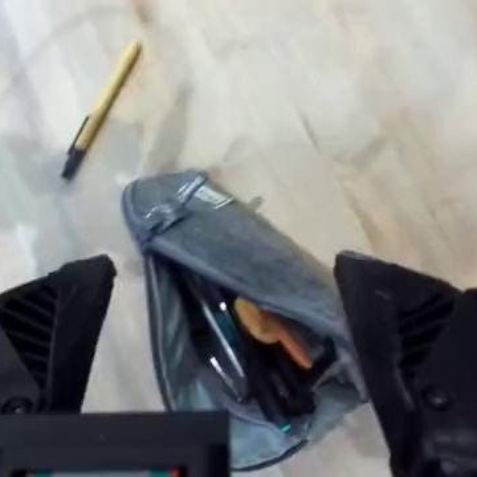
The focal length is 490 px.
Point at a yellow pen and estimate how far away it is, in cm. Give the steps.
Location: (101, 109)
Edges: (63, 178), (138, 41)
Apparent span = √((138 - 63)² + (178 - 41)²) = 156 px
True span ≈ 14.8 cm
Distance from the camera = focal length · true span / apparent span = 490 · 14.8 / 156 = 46.5 cm
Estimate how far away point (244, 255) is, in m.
0.31
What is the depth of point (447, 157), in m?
0.34
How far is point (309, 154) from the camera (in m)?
0.38
